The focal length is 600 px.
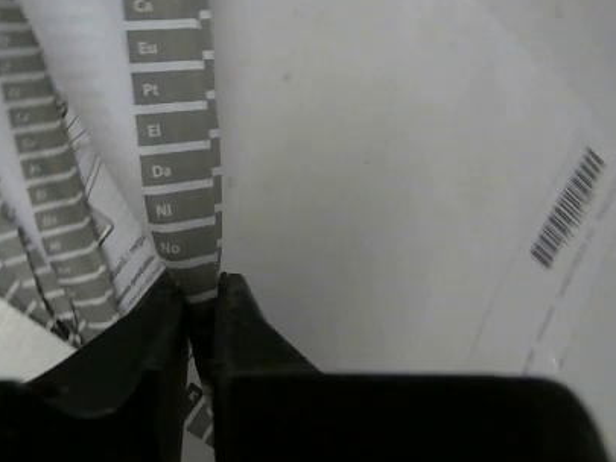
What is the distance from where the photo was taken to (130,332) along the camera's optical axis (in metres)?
0.098

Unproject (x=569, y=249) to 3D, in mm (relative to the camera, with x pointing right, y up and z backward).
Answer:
(100, -7, -245)

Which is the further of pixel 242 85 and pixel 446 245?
pixel 446 245

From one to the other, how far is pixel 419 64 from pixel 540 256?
3.41 inches

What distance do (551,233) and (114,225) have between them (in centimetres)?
16.4

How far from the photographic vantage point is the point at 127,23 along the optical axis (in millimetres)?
119

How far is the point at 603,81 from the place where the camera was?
252mm

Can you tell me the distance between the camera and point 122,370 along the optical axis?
0.269ft

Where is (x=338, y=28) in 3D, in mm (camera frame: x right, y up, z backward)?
(11, 73, -215)

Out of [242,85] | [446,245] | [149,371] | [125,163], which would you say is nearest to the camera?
[149,371]

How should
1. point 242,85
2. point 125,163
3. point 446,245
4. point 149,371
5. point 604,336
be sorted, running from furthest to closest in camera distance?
point 604,336, point 446,245, point 242,85, point 125,163, point 149,371

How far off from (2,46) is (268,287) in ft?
0.372

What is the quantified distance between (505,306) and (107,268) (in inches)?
5.79

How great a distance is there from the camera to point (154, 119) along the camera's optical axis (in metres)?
0.124

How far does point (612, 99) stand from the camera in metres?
0.253

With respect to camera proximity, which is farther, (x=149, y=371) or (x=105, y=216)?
(x=105, y=216)

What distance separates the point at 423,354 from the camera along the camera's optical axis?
0.733ft

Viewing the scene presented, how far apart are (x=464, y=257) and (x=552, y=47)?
0.091 m

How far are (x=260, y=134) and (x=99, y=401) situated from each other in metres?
0.148

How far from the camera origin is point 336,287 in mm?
213

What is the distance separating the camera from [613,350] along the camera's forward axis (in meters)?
0.251

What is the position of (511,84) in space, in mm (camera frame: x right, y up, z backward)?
(77, 56, -238)

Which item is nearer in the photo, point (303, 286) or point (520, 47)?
point (303, 286)
